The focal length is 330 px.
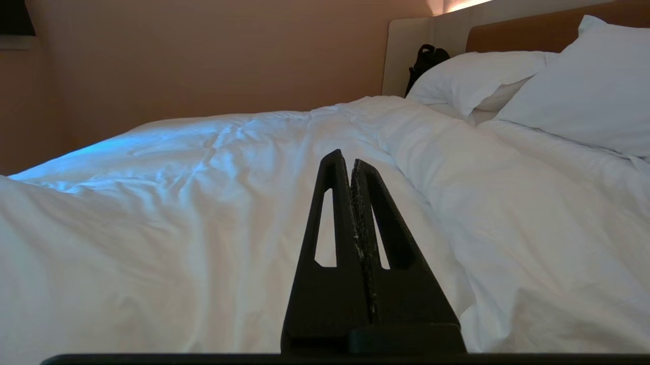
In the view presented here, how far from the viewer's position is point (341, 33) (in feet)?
8.078

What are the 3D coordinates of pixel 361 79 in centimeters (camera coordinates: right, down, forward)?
(27.4, -84.0, 262.1)

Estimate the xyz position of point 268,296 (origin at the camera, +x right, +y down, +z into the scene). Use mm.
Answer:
(-78, 149, 434)

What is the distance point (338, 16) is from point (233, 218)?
2.232 m

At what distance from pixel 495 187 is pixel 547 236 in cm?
13.0

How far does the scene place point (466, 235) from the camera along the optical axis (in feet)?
1.568

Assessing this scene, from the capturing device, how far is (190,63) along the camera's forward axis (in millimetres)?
2400

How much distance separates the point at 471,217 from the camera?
19.60 inches

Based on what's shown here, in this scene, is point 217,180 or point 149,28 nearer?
point 217,180

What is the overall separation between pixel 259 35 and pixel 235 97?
19.35 inches

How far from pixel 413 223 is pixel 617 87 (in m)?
0.596

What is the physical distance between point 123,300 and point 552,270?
1.715ft

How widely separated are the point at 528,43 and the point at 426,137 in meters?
0.897

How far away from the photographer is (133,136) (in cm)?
150.5

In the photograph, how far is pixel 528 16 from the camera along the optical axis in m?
1.358

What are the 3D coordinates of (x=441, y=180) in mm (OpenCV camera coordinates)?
(215, -7, 622)

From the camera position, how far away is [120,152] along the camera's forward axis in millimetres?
1237

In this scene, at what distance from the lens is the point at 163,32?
2296 mm

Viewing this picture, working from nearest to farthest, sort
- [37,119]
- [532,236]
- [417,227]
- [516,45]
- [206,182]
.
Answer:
[532,236] → [417,227] → [206,182] → [516,45] → [37,119]

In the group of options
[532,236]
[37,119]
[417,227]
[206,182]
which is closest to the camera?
[532,236]

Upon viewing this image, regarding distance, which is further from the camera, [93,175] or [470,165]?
[93,175]

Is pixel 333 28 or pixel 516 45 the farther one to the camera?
pixel 333 28

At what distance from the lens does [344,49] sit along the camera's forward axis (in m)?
2.511
